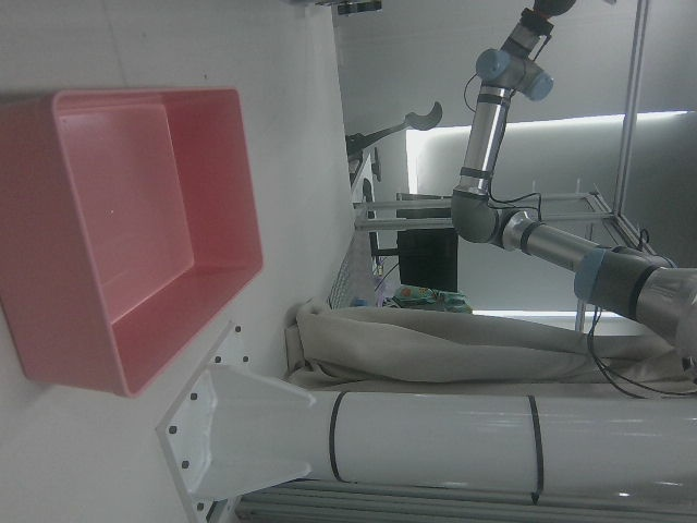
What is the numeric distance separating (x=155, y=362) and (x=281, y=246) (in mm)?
593

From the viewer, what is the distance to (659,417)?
0.623m

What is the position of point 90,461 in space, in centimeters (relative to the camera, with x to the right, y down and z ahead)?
(-25.2, 19.5, 48.8)

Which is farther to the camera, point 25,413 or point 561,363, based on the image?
point 561,363

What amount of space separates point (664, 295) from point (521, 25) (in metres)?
0.756

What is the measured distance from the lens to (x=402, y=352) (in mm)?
980

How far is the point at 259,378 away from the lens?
700 mm

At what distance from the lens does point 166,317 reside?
21.55 inches

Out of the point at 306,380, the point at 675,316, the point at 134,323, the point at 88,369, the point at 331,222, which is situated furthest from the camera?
the point at 331,222

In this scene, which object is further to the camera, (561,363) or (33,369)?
(561,363)

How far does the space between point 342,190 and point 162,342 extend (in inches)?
48.04

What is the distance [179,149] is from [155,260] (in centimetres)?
14.7

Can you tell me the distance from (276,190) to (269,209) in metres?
0.061

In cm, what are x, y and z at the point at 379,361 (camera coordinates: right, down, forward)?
(5.7, 19.6, 98.3)

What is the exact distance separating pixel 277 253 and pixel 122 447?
1.717 feet

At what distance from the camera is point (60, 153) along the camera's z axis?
33.8 cm

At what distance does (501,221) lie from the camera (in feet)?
4.135

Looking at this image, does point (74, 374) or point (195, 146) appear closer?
point (74, 374)

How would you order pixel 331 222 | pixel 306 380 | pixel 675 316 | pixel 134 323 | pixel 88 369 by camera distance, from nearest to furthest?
1. pixel 88 369
2. pixel 134 323
3. pixel 675 316
4. pixel 306 380
5. pixel 331 222

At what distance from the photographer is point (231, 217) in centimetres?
65.8

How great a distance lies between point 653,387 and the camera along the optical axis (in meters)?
0.902

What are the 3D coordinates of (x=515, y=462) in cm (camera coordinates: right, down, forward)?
(20.6, 25.1, 62.5)

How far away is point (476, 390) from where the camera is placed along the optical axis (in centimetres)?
95.3
